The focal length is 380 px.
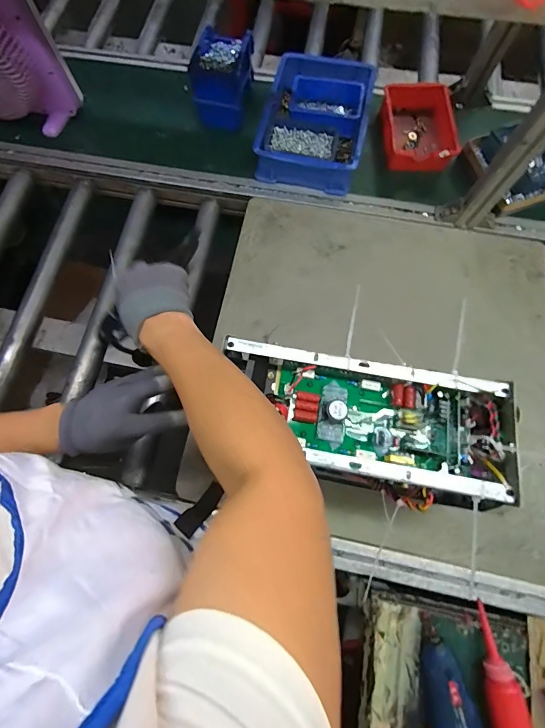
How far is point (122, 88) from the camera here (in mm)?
870

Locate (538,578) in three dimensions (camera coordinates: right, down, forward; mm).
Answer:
(391, 312, 621)

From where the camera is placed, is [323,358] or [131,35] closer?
[323,358]

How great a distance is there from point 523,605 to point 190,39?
167.5 centimetres

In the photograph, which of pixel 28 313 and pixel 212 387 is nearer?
pixel 212 387

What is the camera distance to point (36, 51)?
65.4 cm

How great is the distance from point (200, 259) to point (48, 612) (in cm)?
70.1

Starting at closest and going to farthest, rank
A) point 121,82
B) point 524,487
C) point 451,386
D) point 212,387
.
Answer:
point 212,387 → point 451,386 → point 524,487 → point 121,82

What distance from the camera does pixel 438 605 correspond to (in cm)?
59.6

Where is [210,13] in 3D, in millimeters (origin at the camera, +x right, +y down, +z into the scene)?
(-182, -1027, 1001)

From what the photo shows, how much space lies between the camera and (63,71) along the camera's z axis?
711 mm

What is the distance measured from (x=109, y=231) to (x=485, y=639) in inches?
42.66

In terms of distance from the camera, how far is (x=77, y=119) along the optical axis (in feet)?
2.69

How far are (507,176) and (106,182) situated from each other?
79.8 cm

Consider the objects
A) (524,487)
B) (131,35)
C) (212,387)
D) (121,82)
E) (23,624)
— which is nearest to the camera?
(23,624)

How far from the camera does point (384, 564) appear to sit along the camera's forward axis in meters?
0.62

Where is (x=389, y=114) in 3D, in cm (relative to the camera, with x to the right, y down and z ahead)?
(25.1, -54.4, 78.7)

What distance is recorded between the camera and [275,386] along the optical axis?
1.579 ft

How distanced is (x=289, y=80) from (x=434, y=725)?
1.12 meters

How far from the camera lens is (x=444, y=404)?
0.47 meters

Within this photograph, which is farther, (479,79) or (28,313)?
(479,79)

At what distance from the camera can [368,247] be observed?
740mm

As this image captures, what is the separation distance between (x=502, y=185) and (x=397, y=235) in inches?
7.36
